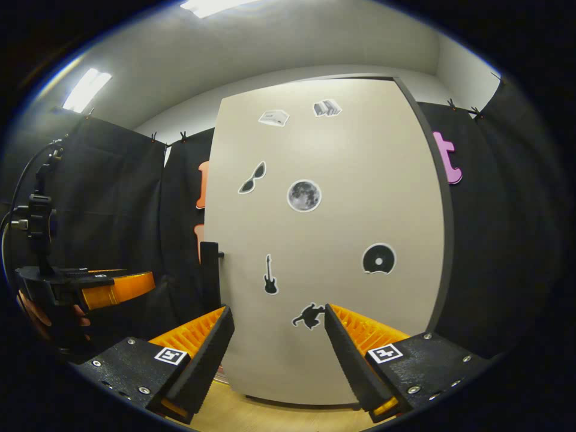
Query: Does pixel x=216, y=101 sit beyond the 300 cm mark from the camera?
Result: no
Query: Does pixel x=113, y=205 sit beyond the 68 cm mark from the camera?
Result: yes
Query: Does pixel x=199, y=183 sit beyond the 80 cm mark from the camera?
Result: yes
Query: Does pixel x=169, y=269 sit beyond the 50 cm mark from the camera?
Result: yes
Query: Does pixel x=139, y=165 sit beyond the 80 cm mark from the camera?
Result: yes
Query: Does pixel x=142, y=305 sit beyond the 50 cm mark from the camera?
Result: yes
